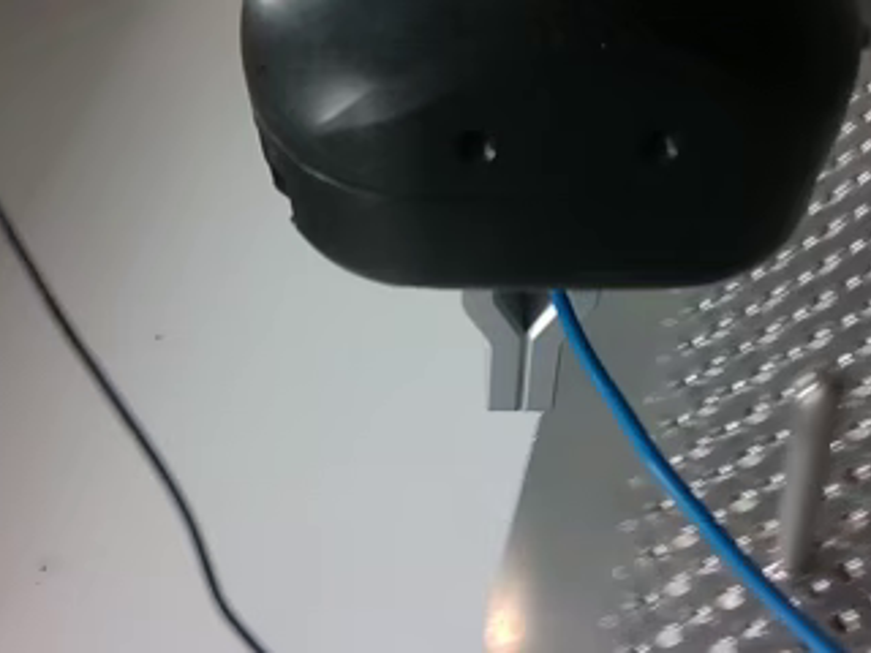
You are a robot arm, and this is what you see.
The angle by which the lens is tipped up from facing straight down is 35°.
